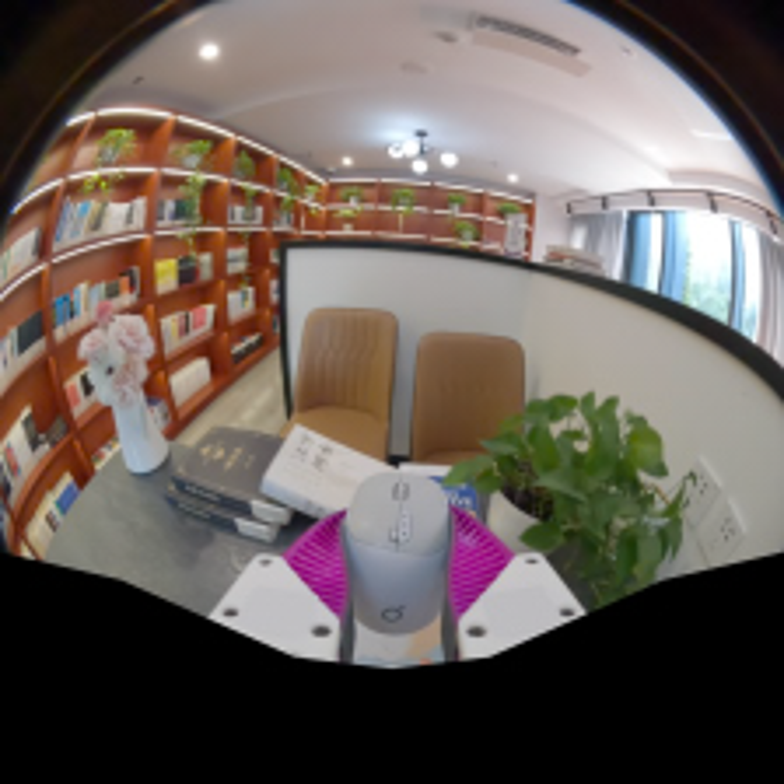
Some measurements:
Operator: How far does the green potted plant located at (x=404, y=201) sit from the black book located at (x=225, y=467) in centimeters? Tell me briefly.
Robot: The distance is about 446.1 centimeters.
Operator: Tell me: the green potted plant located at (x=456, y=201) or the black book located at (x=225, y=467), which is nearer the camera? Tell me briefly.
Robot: The black book.
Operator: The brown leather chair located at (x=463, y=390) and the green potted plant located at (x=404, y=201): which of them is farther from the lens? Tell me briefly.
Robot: the green potted plant
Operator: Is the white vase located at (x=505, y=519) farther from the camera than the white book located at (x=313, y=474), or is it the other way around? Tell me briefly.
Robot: The farther one is the white book.
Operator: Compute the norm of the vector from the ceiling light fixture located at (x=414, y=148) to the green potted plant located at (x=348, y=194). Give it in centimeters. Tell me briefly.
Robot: Looks like 237.6 centimeters.
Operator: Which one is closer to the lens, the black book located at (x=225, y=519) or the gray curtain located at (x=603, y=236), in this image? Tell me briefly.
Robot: The black book sits closer.
